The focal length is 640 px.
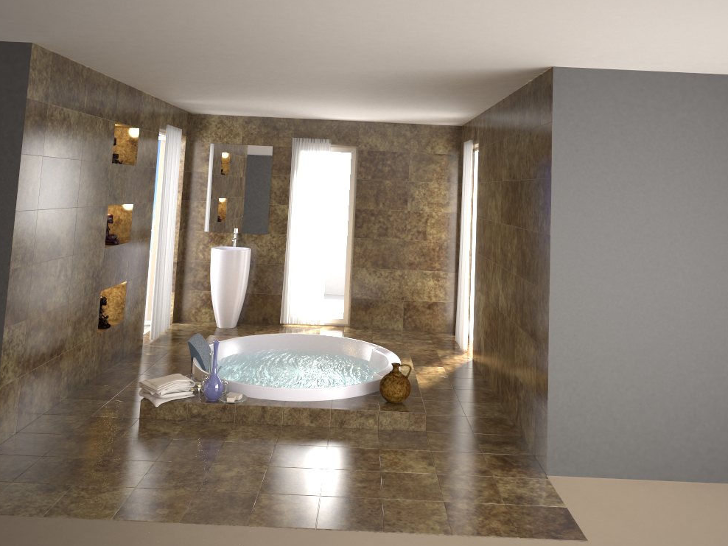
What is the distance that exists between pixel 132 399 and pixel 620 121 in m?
4.05

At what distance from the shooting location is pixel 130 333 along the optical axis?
6.37m

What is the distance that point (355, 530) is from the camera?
3.48 meters

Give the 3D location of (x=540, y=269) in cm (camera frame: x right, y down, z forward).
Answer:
(115, -3, 426)

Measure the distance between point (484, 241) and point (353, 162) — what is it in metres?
2.34

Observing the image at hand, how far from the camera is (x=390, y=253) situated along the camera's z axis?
7873mm

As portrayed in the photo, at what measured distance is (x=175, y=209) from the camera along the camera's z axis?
7228mm

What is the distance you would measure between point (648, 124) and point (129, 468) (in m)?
3.75

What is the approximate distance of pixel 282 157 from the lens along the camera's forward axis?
7725mm

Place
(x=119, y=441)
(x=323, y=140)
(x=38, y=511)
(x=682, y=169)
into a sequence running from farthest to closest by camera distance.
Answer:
(x=323, y=140)
(x=119, y=441)
(x=682, y=169)
(x=38, y=511)

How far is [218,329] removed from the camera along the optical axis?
25.0 feet

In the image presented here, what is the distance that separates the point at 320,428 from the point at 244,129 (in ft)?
13.7

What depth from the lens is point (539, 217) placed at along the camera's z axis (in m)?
4.25

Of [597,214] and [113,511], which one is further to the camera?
[597,214]

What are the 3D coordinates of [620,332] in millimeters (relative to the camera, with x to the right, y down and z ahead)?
(1576, 352, 4095)

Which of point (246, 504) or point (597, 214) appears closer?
point (246, 504)

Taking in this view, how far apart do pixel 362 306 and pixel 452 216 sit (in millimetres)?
1546

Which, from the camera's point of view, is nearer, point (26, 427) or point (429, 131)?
point (26, 427)

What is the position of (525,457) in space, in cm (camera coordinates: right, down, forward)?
(103, 115, 444)

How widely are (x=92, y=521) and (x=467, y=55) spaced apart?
3148 millimetres

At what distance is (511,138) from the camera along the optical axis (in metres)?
5.04

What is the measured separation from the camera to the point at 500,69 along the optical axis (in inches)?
160

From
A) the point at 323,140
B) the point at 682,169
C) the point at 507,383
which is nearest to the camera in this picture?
the point at 682,169
